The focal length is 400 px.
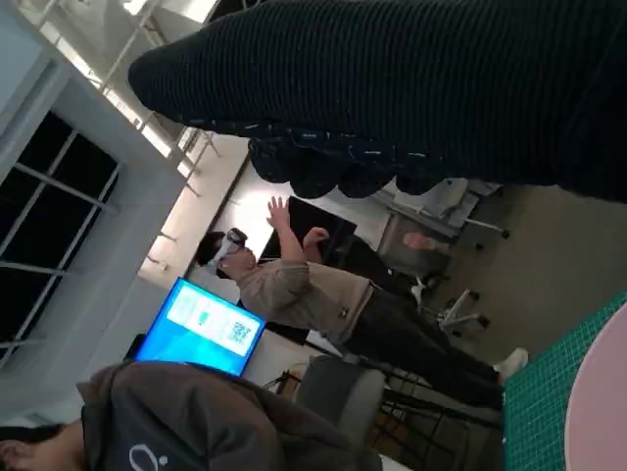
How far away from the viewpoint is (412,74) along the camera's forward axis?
0.076 metres

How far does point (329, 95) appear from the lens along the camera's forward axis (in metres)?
0.084

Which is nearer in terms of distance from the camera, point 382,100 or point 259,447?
point 382,100

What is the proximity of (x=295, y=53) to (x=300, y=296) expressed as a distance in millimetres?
1344

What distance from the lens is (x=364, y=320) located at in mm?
1410

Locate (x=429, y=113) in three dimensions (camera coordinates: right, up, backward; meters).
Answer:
(0.023, 0.024, -0.077)

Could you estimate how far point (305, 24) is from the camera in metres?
0.085

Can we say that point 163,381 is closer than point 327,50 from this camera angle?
No

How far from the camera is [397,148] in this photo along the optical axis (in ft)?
0.278

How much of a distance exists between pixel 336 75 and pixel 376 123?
1.3 cm

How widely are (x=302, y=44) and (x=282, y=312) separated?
55.12 inches

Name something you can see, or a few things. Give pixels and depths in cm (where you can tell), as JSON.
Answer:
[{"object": "monitor", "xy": [201, 329]}, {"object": "person", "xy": [323, 295], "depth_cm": 140.3}]

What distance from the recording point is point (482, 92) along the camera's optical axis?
0.236ft

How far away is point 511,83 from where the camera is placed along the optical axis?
6.9 centimetres

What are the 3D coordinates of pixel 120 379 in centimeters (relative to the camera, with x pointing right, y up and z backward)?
(-33.4, -25.3, -68.5)

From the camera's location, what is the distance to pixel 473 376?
58.36 inches

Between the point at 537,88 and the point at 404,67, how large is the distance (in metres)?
0.024

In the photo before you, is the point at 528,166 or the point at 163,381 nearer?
the point at 528,166
